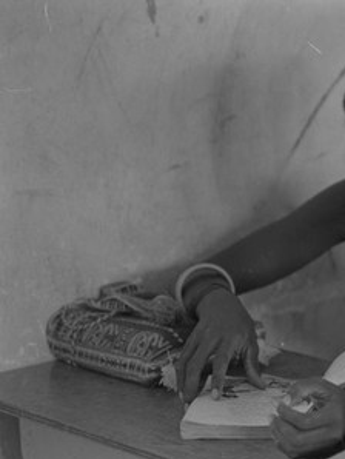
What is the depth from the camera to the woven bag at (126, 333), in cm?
265.4
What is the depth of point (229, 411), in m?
2.48
